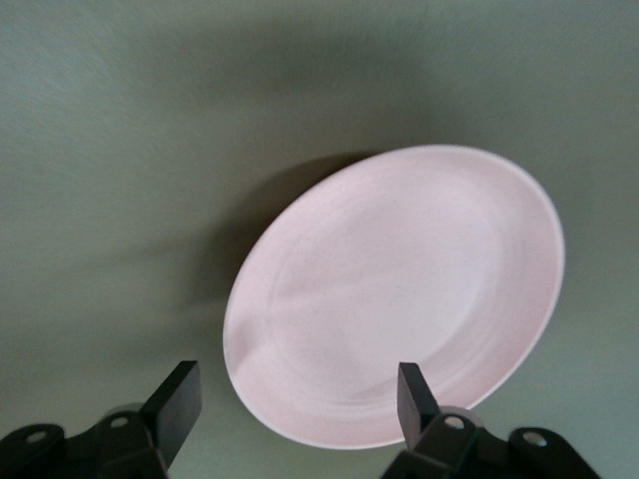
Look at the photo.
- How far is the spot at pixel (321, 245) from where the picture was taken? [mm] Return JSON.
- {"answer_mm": 212}
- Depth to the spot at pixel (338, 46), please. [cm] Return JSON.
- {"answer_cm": 18}
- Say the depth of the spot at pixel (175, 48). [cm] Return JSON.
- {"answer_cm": 16}
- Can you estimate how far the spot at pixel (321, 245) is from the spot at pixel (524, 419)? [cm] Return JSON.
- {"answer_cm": 27}
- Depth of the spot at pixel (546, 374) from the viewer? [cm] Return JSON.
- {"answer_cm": 32}
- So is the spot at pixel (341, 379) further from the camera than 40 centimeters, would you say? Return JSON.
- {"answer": false}
